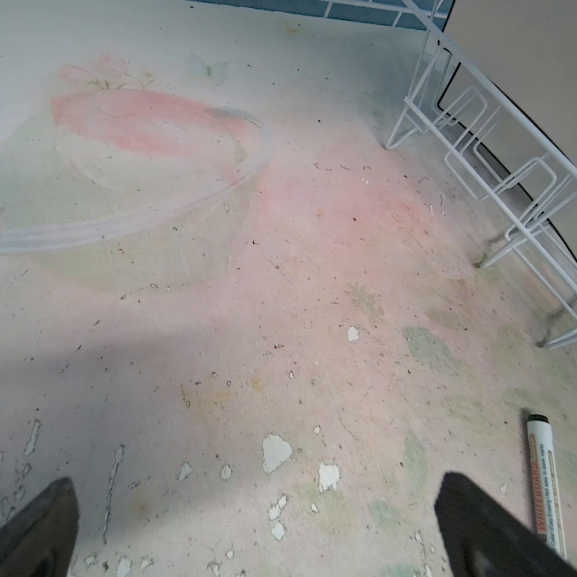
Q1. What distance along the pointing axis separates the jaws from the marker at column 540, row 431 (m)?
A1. 0.128 meters or so.

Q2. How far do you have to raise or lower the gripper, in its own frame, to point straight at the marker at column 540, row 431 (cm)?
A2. Move the gripper 12.4 centimeters down.

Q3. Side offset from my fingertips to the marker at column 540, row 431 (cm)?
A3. Estimate: 20.7 centimeters to the right.

